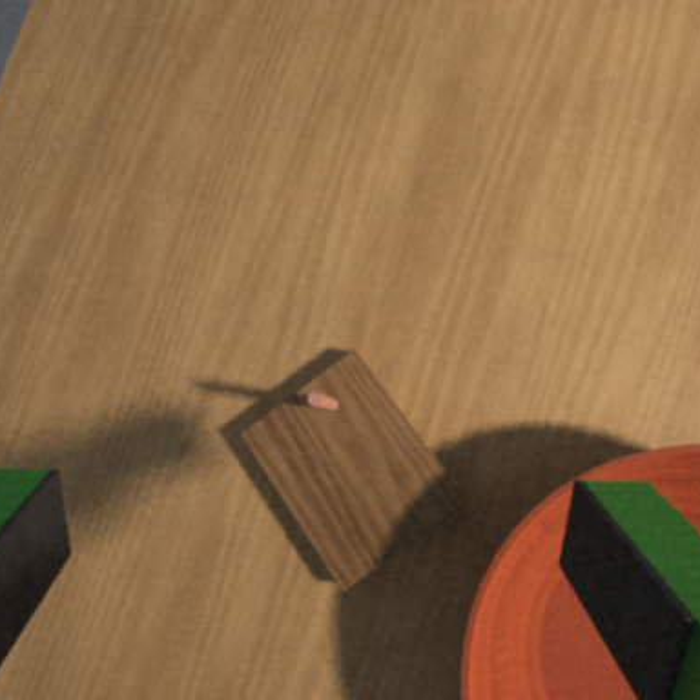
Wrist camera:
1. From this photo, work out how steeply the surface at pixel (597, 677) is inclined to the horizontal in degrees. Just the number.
0
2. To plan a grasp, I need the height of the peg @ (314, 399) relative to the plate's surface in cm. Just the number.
4.0
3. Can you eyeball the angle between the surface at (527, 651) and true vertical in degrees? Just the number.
52
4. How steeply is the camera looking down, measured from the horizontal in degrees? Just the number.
79
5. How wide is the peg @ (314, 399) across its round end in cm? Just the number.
0.5
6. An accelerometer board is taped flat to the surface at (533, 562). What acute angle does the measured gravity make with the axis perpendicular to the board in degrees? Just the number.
44
